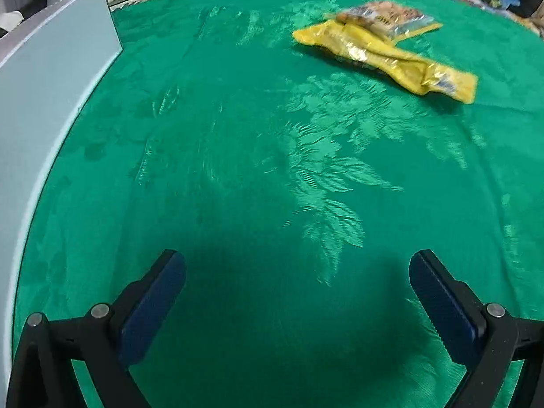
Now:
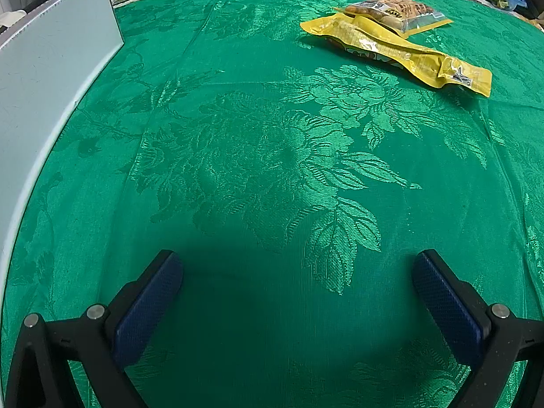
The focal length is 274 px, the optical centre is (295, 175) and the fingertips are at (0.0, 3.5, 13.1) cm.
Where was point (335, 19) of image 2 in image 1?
[326, 27]
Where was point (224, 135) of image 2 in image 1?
[222, 141]
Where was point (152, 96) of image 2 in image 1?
[154, 104]
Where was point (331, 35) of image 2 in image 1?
[322, 44]
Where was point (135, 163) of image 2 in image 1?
[141, 168]
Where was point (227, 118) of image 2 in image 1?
[225, 125]
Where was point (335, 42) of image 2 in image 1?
[325, 50]
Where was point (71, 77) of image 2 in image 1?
[74, 84]
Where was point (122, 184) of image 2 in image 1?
[129, 188]
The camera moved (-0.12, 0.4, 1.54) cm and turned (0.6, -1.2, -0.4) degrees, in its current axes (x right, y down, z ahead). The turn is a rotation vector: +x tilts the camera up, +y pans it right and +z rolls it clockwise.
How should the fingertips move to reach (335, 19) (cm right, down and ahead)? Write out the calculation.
Match in image 1: (326, 27)
Lens distortion: too large to triangulate
Depth by eye: about 21.3 cm
Right of the camera: about 3.6 cm
Down from the camera: about -13.9 cm
From the fingertips = (right, down, depth) - fingertips = (3.6, -13.9, 21.3) - (0.0, 3.5, 13.1) = (3.6, -17.4, 8.2) cm
If I closed now, would that point be between the fingertips? no
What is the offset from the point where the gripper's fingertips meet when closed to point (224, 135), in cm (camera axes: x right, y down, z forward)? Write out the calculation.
Match in image 1: (222, 141)
Lens distortion: small
Without the rotation = (222, 141) rotated by (-0.6, 1.2, 0.4) degrees = (228, 144)
Shift in y = 144 - 135 = 9 px, too small to triangulate
Depth by eye: about 15.8 cm
Right of the camera: about -4.3 cm
Down from the camera: about -2.4 cm
From the fingertips = (right, down, depth) - fingertips = (-4.3, -2.4, 15.8) - (0.0, 3.5, 13.1) = (-4.3, -5.9, 2.7) cm
If I closed now, would that point be between the fingertips? no
